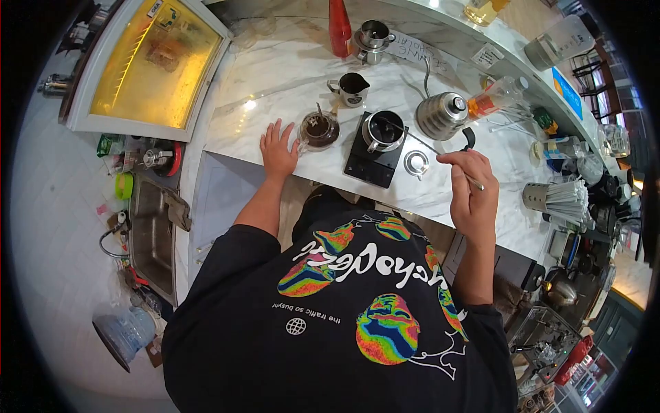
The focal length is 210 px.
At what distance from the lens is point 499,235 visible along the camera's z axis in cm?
56.6

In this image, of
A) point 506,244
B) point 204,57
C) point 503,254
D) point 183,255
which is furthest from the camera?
point 503,254

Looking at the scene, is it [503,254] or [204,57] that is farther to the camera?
[503,254]

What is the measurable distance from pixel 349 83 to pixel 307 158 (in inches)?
9.44

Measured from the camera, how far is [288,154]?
557mm

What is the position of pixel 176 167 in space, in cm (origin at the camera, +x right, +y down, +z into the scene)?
(-57.9, -17.1, 59.9)

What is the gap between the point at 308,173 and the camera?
586 mm

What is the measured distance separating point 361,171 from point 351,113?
16.7cm

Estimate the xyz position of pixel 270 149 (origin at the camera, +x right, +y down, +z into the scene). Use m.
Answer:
(-0.180, -0.183, 0.555)

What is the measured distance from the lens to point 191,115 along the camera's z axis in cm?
53.2

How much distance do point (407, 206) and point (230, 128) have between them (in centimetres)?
60.4

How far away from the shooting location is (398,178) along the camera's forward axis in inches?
22.35

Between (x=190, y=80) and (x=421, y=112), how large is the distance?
71.3 cm

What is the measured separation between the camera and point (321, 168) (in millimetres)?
580

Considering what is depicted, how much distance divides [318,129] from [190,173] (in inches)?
18.92

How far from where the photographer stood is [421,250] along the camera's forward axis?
351 mm

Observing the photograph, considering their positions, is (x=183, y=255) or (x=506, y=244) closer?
(x=506, y=244)

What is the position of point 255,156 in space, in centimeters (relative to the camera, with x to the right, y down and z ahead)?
(-24.1, -17.6, 59.3)

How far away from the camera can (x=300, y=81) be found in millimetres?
553

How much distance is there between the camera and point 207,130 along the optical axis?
58.8 cm

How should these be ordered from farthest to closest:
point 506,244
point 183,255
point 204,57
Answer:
point 183,255
point 506,244
point 204,57

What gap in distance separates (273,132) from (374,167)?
0.984ft

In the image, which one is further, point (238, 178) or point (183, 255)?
point (238, 178)
